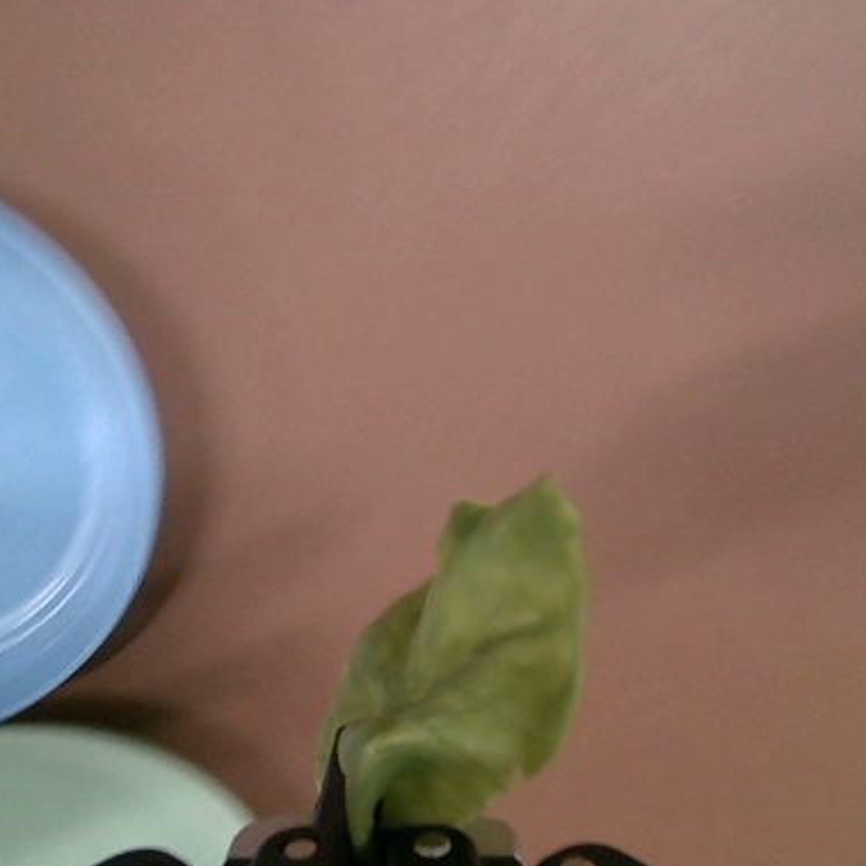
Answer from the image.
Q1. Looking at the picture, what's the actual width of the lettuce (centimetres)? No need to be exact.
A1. 4 cm

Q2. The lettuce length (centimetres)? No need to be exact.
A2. 7 cm

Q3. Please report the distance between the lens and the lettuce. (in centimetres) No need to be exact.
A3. 14 cm

